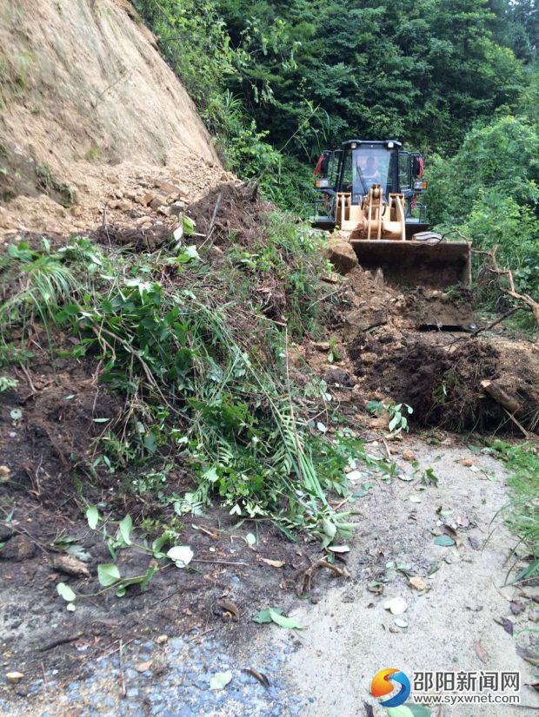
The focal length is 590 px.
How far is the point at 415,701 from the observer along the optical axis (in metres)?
2.34

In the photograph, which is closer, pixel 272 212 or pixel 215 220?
pixel 215 220

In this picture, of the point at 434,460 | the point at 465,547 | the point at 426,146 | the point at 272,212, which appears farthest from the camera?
the point at 426,146

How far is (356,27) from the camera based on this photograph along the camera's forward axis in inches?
766

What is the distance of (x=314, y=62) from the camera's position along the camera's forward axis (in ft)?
57.7

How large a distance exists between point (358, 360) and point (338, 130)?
15.2 m

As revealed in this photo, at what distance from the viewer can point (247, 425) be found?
3.73m

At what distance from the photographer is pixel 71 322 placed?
3590mm

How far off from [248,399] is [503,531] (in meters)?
1.76

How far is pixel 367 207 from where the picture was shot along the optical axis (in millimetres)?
9242

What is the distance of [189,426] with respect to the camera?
3668 millimetres

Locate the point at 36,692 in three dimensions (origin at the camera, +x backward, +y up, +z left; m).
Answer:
(-2.19, -1.23, 0.86)

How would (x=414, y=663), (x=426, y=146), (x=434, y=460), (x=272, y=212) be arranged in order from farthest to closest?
(x=426, y=146) > (x=272, y=212) > (x=434, y=460) > (x=414, y=663)

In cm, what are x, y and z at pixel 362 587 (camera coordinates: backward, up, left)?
(-298, -115, -47)

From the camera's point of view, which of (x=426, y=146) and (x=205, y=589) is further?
(x=426, y=146)

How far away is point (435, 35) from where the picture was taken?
21422mm

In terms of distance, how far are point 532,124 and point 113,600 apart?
1835 centimetres

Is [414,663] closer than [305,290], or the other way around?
[414,663]

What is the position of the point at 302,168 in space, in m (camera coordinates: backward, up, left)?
(-16.16, 5.18, -0.91)

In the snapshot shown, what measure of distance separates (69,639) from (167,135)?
19.3 feet

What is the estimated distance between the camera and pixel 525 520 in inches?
137

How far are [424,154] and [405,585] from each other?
19411 mm

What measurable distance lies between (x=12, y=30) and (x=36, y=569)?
4.67m
